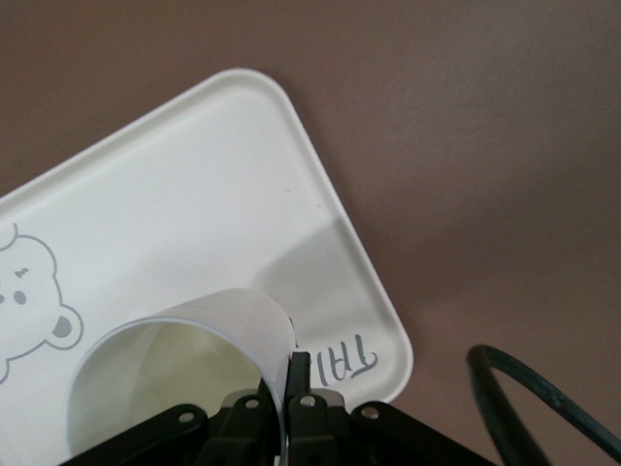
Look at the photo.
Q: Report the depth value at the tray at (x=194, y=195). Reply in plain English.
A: 23.4 cm from the camera.
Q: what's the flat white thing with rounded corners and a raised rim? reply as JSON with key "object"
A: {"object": "tray"}
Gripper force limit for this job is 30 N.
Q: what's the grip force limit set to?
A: 30 N
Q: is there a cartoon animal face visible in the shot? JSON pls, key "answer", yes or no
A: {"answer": "yes"}
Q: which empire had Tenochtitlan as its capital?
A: the Aztec Empire
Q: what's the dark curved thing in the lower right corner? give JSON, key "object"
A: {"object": "black cable"}
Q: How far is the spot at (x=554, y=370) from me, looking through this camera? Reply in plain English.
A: It's 23.2 cm away.
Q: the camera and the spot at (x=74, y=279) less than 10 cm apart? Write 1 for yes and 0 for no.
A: 0
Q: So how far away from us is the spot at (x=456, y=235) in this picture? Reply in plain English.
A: Somewhere near 22.8 cm.
